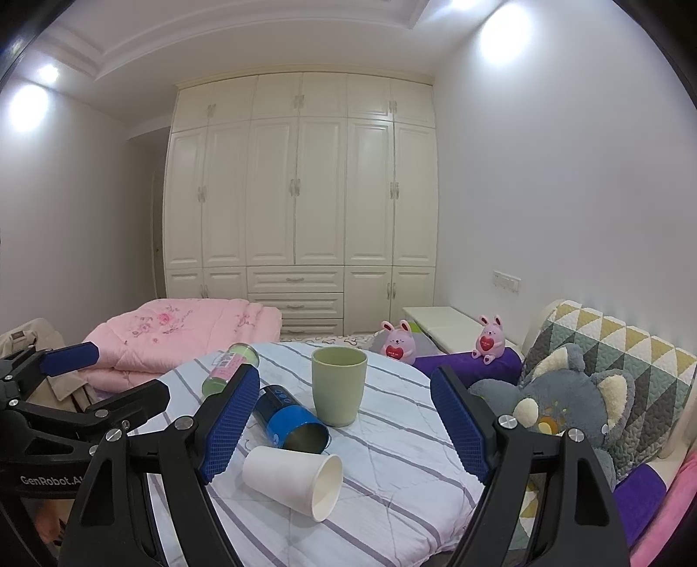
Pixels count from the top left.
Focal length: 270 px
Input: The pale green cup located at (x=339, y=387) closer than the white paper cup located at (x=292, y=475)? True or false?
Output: False
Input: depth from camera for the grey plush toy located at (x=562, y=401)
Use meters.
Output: Estimated at 0.49 metres.
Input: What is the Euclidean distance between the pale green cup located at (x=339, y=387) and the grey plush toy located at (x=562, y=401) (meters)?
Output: That's roughly 0.62 metres.
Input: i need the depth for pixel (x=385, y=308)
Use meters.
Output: About 2.26 metres.
